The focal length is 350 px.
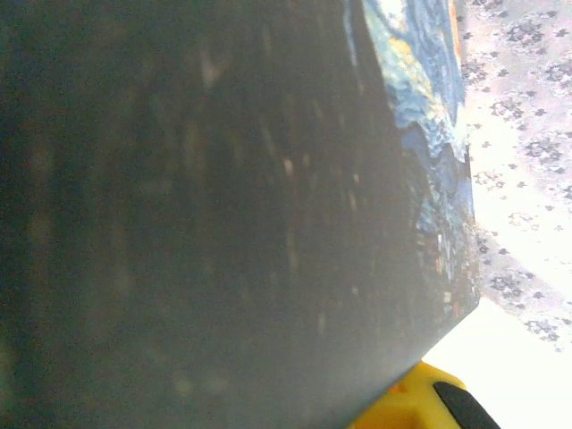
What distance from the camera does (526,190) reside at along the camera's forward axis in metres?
0.568

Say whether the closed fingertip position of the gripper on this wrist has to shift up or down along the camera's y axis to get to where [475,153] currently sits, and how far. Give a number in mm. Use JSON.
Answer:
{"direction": "up", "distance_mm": 141}

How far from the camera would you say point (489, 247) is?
0.603 metres

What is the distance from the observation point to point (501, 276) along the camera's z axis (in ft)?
1.963

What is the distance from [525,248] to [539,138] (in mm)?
179

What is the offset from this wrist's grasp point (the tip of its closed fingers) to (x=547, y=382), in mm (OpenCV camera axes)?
(429, 246, 488)

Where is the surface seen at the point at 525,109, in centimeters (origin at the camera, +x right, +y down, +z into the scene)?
(37.8, -16.9, 55.6)

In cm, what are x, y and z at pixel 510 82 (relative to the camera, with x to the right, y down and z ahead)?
(35.8, -21.5, 56.3)

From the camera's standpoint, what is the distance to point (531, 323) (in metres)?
0.583

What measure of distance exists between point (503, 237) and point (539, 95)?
23.3cm

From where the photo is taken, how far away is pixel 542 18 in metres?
0.533

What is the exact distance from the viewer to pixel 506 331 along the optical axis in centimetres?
60.2

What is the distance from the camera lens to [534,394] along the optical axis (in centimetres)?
59.3

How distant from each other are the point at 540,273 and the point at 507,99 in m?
0.291

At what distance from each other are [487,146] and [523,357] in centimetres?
36.6

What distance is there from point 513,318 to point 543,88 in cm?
38.0

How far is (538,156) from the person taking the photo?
1.818 feet

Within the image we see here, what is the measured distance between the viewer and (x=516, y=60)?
556 millimetres

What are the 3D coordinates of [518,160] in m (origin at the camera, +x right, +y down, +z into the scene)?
(0.374, -0.089, 0.568)

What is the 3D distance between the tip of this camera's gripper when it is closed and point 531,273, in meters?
0.629

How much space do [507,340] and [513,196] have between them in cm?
25.2
